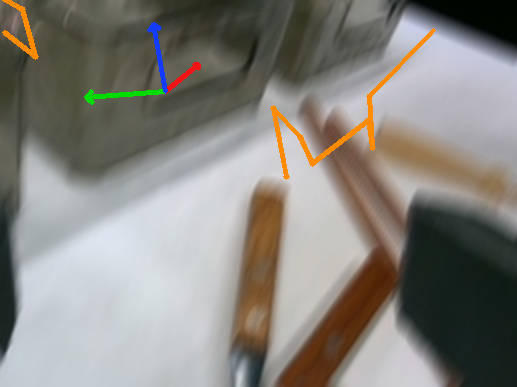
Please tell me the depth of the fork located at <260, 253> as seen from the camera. About 23 cm.
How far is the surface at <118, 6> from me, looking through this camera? About 40 cm.
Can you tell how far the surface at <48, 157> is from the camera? About 25 cm.
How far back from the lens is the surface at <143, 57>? About 23 cm.
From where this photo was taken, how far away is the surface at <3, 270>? About 8 cm.
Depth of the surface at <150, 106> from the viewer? About 25 cm.
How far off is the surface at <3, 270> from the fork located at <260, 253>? About 15 cm.
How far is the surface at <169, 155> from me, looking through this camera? About 28 cm.
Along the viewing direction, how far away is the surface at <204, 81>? About 35 cm.
